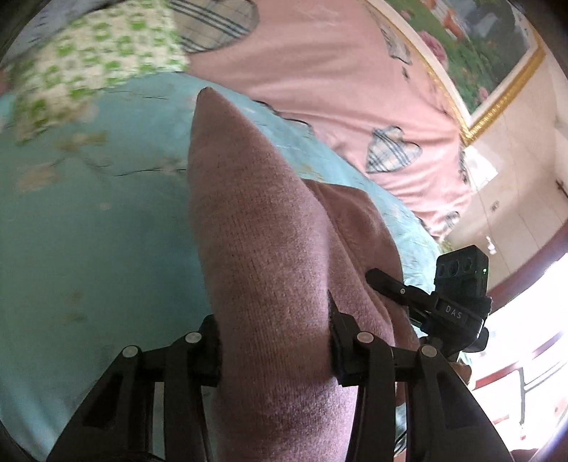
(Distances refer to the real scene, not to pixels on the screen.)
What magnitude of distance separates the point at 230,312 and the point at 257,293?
1.4 cm

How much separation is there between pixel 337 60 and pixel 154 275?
49.3 centimetres

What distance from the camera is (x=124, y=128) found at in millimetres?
218

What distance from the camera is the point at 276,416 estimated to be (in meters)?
0.06

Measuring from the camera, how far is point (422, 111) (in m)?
0.47

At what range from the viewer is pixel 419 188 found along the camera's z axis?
2.197 feet

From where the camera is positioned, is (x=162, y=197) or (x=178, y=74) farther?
(x=178, y=74)

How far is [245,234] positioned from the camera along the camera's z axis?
3.74 inches

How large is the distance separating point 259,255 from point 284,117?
46.5cm

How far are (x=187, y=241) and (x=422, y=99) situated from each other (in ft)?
2.12

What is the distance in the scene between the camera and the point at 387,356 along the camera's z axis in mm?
64

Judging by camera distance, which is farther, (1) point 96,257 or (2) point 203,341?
(1) point 96,257

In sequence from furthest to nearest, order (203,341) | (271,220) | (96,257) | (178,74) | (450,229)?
(450,229) > (178,74) > (96,257) > (271,220) > (203,341)

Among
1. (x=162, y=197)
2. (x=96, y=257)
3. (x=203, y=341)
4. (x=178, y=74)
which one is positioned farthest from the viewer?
(x=178, y=74)

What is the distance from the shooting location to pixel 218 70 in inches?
14.08

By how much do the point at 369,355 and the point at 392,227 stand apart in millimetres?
537

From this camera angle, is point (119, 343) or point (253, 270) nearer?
point (253, 270)

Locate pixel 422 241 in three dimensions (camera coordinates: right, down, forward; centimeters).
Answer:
(48.6, 3.3, 66.5)

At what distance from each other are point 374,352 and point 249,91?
495mm

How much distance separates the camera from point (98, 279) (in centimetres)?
13.1

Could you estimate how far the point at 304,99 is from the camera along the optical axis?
428 millimetres

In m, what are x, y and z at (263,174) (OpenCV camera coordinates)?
(-0.011, -0.030, 0.114)

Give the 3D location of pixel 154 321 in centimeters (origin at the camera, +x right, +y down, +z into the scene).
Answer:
(-10.4, 7.3, 14.6)
